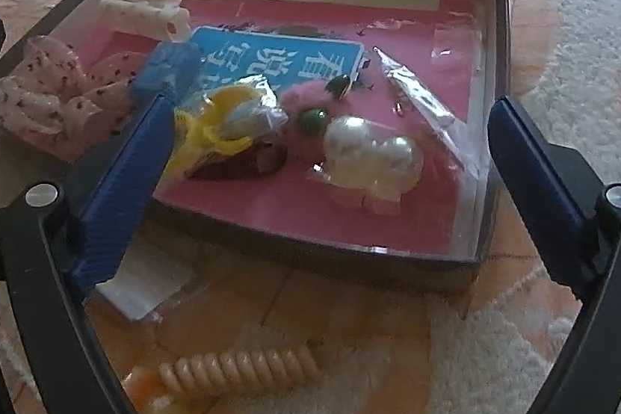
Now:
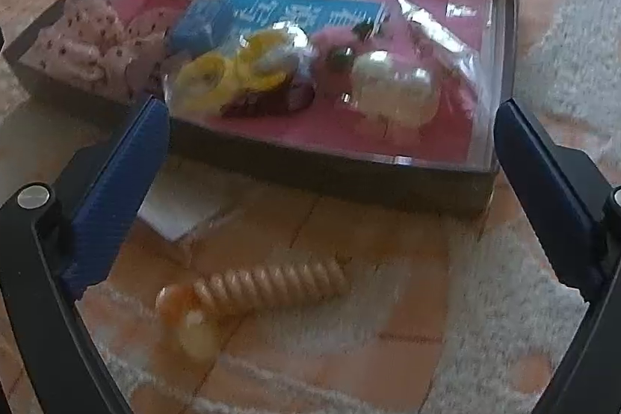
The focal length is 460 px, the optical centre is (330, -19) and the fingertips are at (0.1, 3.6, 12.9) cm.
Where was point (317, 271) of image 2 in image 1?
[288, 358]
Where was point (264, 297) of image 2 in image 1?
[232, 383]
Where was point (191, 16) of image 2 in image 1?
[155, 63]
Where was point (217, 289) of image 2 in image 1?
[182, 374]
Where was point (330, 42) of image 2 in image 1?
[301, 102]
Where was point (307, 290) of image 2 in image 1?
[277, 377]
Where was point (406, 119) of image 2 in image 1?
[385, 192]
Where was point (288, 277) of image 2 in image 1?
[256, 364]
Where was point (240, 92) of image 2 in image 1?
[204, 155]
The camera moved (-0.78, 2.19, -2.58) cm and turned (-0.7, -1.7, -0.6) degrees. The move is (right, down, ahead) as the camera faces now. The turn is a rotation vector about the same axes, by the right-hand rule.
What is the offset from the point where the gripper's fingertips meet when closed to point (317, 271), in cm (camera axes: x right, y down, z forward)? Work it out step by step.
Match in image 1: (288, 358)
Lens distortion: too large to triangulate
Estimated depth ≈ 14.8 cm
Right of the camera ≈ -0.5 cm
Down from the camera ≈ 10.9 cm
From the fingertips = (right, down, depth) - fingertips = (-0.5, 10.9, 14.8) - (0.1, 3.6, 12.9) = (-0.6, 7.3, 1.9) cm
Between the fingers? no
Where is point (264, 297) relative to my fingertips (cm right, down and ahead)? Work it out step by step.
Match in image 1: (232, 383)
Lens distortion: too large to triangulate
Estimated depth ≈ 14.1 cm
Right of the camera ≈ -2.5 cm
Down from the camera ≈ 11.8 cm
From the fingertips = (right, down, depth) - fingertips = (-2.5, 11.8, 14.1) - (0.1, 3.6, 12.9) = (-2.6, 8.2, 1.2) cm
Between the fingers? no
